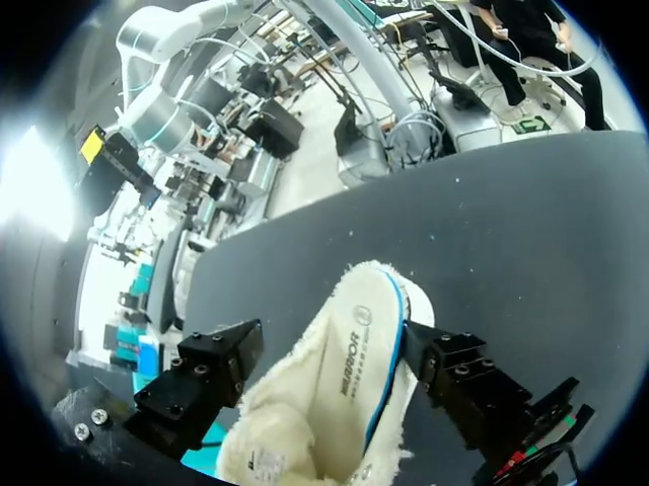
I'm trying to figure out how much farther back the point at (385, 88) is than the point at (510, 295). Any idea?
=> Approximately 54.0 cm.
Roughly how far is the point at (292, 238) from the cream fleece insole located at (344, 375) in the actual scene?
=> Approximately 20.8 cm.
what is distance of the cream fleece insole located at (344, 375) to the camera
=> Approximately 12.0 cm.
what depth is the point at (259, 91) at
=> Approximately 281.3 cm.
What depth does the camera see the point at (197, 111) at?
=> Approximately 148.7 cm.
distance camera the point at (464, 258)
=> Approximately 15.0 cm.
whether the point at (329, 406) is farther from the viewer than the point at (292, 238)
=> No.
